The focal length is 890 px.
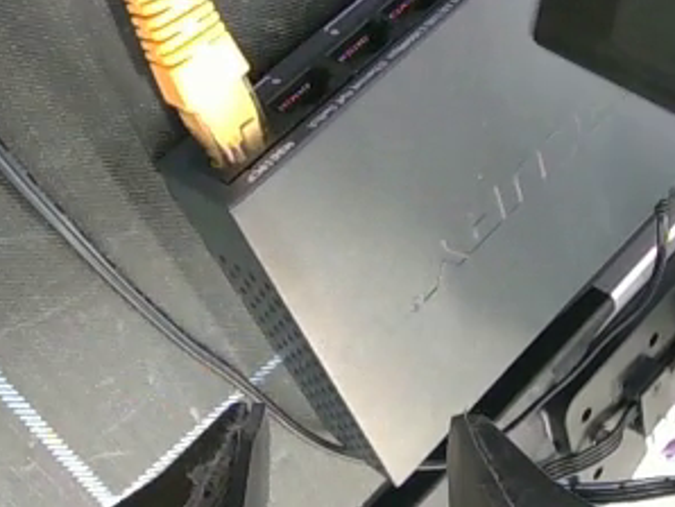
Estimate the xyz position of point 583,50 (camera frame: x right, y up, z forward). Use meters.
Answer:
(0.030, 0.025, 0.110)

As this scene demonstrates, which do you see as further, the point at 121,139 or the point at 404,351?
the point at 404,351

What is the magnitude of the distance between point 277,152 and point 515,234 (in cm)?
7.5

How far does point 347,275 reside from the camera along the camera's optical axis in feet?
0.582

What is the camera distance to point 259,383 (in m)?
0.209

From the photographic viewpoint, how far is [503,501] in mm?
98

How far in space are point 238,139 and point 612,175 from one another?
0.113m

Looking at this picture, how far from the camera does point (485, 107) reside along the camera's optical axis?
0.611 feet

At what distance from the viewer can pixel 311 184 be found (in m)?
0.163

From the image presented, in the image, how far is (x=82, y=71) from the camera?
0.153m

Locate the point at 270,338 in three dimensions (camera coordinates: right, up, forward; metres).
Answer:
(-0.015, -0.019, 0.201)

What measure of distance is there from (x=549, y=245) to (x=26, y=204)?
125mm

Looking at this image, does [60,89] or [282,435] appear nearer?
[60,89]

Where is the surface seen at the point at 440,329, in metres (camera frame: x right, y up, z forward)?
(0.024, -0.018, 0.205)

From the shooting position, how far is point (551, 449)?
31.7 centimetres

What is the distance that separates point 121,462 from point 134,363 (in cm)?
2.4

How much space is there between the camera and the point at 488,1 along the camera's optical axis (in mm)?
176

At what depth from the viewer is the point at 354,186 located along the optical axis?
170 millimetres

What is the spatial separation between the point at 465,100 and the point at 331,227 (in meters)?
0.039

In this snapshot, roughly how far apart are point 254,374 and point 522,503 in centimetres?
11.6

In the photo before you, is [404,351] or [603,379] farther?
[603,379]

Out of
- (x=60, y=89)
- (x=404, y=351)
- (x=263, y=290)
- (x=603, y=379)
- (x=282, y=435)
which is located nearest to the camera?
(x=60, y=89)

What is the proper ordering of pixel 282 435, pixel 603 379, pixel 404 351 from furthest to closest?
pixel 603 379 → pixel 282 435 → pixel 404 351
